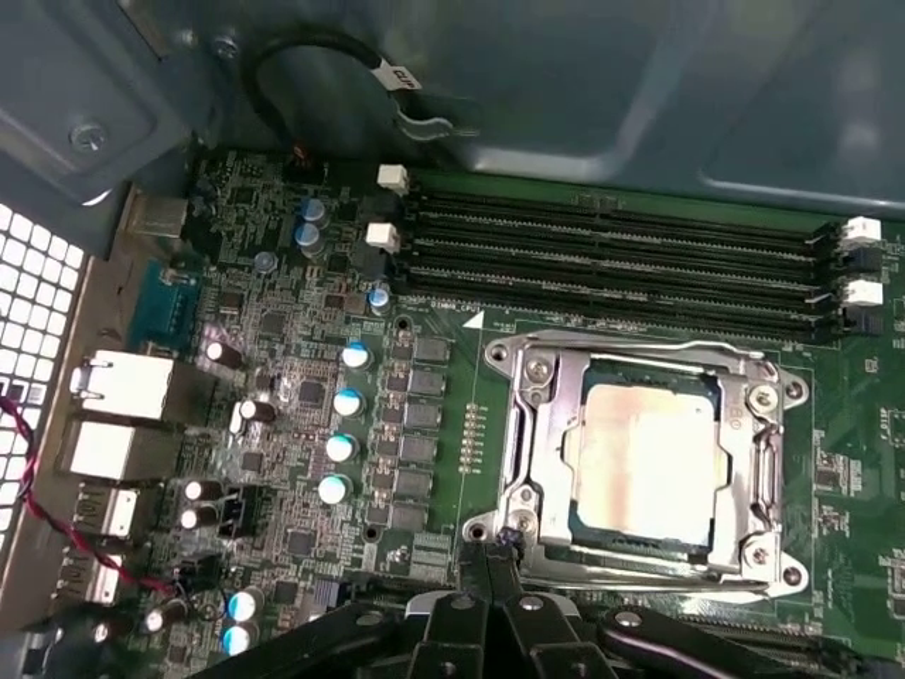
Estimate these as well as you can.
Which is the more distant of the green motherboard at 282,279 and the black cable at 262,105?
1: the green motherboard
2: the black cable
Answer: 1: the green motherboard
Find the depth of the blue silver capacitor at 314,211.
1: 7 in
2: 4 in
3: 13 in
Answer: 1: 7 in
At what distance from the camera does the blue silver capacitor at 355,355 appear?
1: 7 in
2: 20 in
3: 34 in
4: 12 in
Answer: 1: 7 in
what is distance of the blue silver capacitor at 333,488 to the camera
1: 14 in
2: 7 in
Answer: 2: 7 in
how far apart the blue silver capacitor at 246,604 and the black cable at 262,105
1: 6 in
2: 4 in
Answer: 1: 6 in
